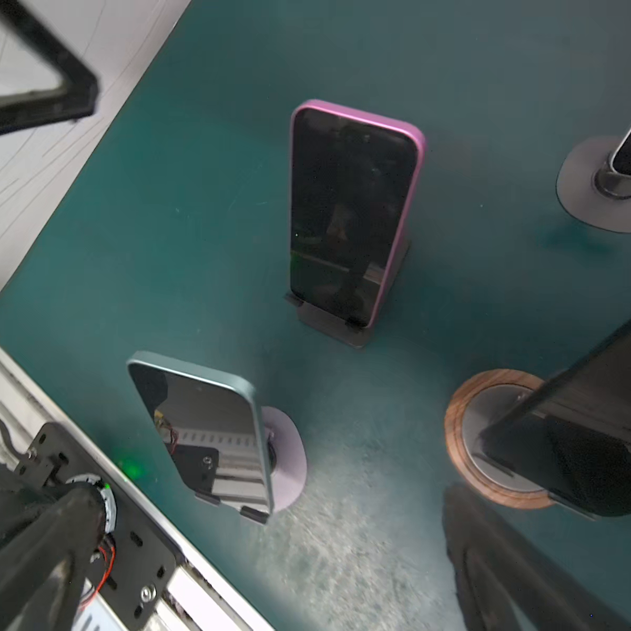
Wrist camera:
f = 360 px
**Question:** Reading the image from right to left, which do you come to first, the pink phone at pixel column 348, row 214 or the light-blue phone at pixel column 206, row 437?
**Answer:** the pink phone

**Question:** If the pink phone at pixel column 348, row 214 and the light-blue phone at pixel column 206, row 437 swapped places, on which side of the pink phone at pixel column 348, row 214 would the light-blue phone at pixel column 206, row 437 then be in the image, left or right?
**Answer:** right

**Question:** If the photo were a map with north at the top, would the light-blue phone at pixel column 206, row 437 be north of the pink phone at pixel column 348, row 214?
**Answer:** no

